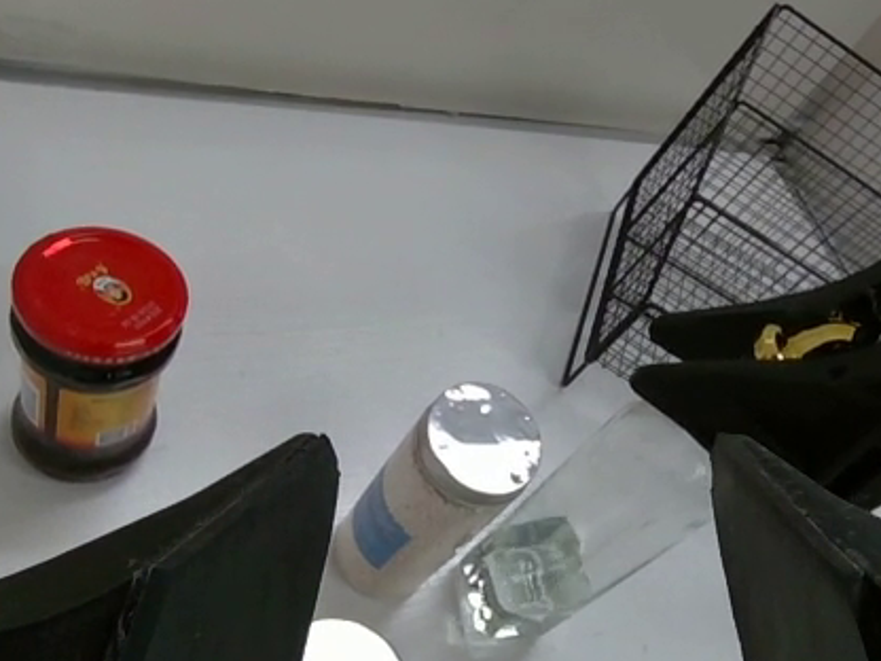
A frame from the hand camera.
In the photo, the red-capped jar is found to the left of the gripper.
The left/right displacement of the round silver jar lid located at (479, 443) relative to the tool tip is 2.7 cm to the left.
